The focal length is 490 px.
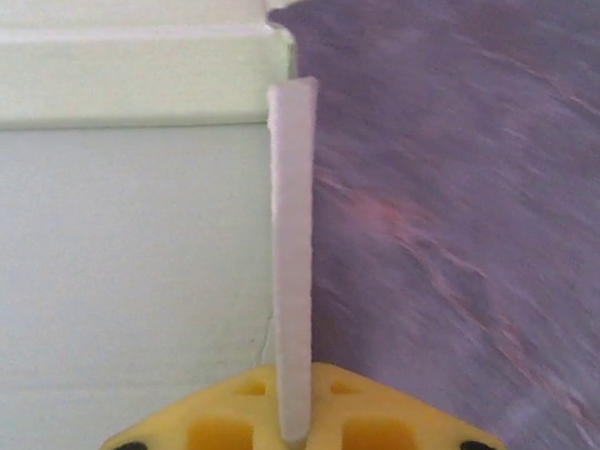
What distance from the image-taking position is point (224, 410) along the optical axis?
0.074 meters

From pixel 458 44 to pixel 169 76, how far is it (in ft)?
0.233

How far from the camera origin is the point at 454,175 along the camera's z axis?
121mm

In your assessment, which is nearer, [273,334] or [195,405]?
[195,405]

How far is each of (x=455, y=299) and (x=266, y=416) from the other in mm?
67

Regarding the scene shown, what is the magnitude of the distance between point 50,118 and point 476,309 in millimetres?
111

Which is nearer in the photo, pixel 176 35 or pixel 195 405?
pixel 195 405

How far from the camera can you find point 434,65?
0.119 m

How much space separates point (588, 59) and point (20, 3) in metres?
0.139

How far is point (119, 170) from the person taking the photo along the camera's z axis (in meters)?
0.111

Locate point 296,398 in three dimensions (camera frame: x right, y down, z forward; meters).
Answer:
(0.000, 0.023, 0.066)

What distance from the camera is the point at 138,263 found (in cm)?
11.2

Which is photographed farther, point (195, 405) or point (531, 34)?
point (531, 34)

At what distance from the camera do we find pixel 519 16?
0.120m

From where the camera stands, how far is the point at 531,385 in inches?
4.90

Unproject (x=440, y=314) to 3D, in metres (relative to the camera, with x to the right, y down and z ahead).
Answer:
(0.035, 0.022, 0.122)

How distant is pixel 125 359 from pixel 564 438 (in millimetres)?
111

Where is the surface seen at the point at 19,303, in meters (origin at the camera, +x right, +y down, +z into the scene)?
(-0.064, 0.018, 0.112)

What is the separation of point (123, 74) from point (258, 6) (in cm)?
3.5

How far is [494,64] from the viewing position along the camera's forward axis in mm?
120

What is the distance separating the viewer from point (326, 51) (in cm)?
11.7
